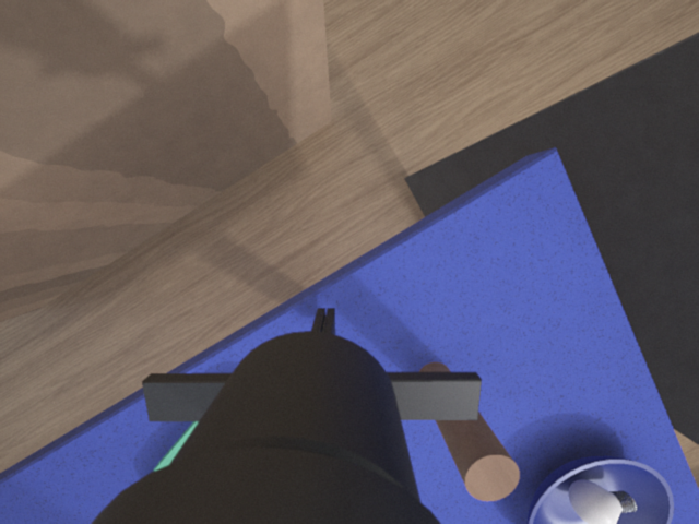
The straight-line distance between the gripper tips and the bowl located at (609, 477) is 255 millimeters.
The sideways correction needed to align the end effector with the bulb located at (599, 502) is 187 millimeters right.
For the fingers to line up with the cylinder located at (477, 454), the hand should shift 71 millimeters right.
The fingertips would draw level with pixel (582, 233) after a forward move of 21 millimeters.
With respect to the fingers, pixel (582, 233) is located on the right.
